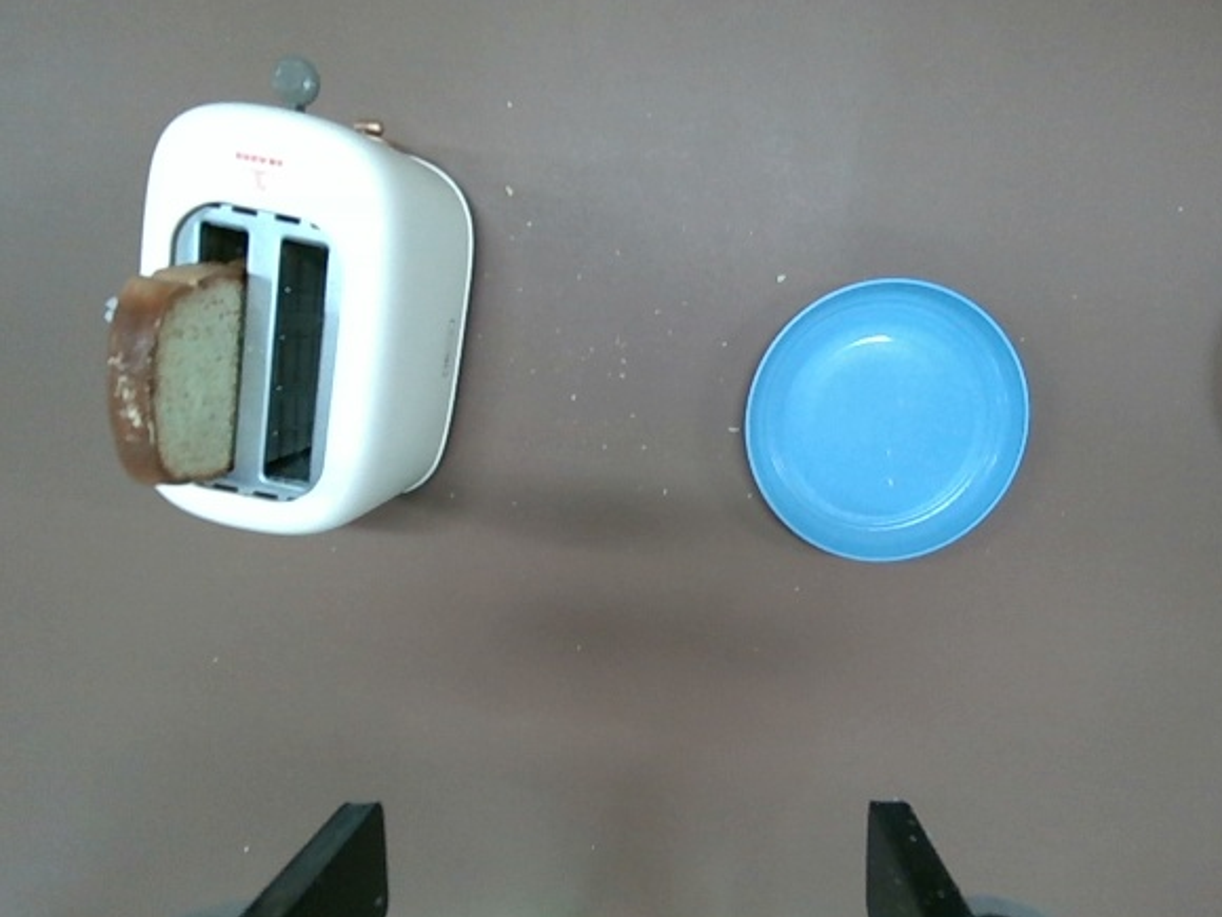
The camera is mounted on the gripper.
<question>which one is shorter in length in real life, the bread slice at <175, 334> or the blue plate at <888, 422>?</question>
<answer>the bread slice</answer>
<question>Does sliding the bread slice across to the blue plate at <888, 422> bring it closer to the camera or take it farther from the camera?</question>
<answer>farther</answer>
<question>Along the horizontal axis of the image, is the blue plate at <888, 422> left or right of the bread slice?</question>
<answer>right</answer>
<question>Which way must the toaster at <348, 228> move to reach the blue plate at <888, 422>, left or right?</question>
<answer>right</answer>
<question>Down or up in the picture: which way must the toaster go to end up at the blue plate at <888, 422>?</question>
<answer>down</answer>
